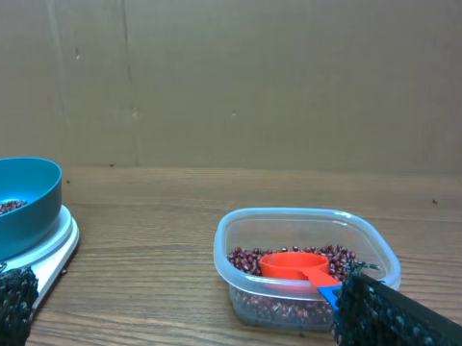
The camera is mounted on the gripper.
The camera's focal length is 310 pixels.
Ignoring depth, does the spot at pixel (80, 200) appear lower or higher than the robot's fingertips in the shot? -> higher
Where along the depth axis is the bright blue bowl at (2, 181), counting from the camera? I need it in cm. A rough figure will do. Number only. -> 43
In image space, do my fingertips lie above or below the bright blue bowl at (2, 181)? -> below
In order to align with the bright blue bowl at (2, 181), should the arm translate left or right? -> left
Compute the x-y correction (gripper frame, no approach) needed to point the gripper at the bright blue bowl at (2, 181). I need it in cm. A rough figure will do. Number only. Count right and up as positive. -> [-26, -12]
